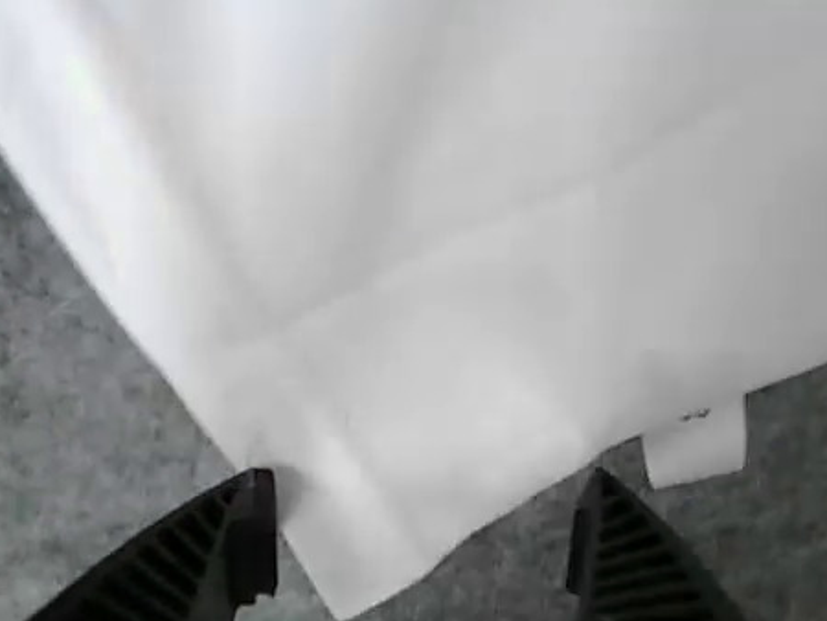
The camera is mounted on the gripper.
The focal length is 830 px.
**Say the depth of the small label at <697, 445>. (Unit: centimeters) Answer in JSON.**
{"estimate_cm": 13.1}

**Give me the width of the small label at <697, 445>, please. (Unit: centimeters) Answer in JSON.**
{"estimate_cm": 1.5}

